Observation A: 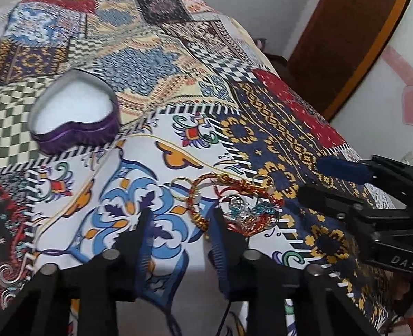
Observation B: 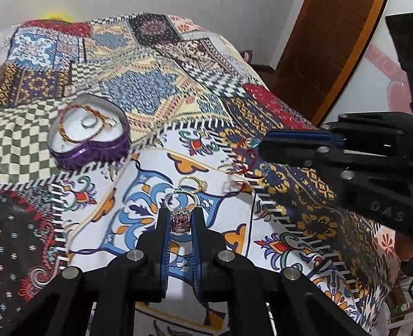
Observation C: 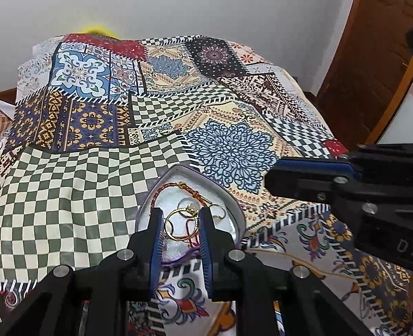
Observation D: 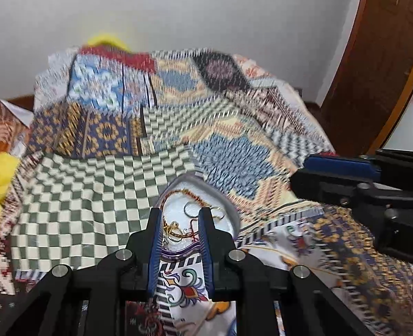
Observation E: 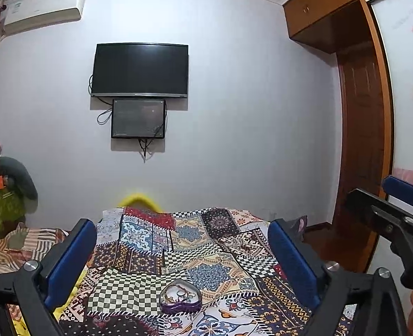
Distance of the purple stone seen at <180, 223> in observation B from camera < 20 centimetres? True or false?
True
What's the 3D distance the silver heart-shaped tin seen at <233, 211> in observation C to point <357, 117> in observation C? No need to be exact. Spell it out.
One hundred ninety-four centimetres
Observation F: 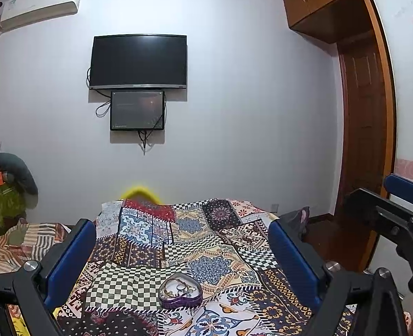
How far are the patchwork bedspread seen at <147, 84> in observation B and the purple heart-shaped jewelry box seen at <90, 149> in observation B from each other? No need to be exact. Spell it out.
Eighteen centimetres
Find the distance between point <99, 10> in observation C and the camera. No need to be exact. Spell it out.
Eighty-two centimetres
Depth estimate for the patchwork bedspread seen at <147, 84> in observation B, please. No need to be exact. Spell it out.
Thirty-three centimetres
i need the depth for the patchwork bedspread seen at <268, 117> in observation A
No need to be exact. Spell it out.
Twenty-eight centimetres
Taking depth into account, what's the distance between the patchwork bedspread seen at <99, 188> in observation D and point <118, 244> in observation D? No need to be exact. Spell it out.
Eight centimetres
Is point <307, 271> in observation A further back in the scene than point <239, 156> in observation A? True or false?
False
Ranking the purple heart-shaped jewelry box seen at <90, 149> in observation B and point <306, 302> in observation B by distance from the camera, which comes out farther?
The purple heart-shaped jewelry box seen at <90, 149> in observation B
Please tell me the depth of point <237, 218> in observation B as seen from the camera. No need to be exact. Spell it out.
Eighteen centimetres
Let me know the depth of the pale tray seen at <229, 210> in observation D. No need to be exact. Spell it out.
Twenty-four centimetres
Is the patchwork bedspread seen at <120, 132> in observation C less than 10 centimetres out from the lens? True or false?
False
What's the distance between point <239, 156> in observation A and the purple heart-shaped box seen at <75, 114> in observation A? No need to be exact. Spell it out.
Seventeen centimetres
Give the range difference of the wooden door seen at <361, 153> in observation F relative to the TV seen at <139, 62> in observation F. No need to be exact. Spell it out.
Thirty-six centimetres
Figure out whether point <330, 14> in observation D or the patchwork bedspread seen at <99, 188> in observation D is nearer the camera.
The patchwork bedspread seen at <99, 188> in observation D
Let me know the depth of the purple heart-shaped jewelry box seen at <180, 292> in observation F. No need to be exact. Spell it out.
Forty-three centimetres
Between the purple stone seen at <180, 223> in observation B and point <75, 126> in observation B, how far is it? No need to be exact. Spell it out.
Eighteen centimetres
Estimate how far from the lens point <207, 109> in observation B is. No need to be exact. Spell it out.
Twenty-nine centimetres
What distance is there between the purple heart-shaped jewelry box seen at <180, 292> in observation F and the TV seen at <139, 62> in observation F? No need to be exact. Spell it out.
One hundred forty-seven centimetres
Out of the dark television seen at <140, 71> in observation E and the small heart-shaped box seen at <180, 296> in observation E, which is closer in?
The small heart-shaped box
